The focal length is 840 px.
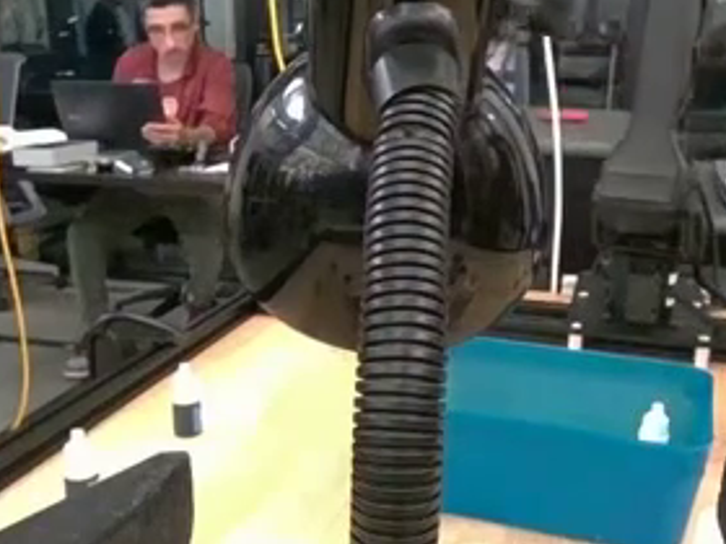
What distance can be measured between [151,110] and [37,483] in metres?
1.896

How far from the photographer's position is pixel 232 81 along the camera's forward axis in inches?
103.10

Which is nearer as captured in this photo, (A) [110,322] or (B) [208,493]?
(B) [208,493]

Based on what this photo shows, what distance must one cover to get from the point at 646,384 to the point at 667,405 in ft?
0.058

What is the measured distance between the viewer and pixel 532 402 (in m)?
0.553

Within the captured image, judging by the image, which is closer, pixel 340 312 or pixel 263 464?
pixel 340 312

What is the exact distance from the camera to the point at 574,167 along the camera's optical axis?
0.998m

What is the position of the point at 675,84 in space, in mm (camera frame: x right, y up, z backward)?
(254, 152, -688)

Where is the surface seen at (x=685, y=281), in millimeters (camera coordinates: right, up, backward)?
(291, -9, -749)

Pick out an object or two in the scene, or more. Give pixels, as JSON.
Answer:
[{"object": "black lamp", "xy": [395, 260]}]

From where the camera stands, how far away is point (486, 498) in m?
0.458

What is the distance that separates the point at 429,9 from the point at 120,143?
2.185m

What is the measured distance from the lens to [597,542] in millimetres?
437

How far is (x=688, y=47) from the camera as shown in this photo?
0.683 m

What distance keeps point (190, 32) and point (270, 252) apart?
96.02 inches

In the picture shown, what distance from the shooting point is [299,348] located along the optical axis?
72.7 cm

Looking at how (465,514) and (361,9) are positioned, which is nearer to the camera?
(361,9)

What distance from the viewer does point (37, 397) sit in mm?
2713
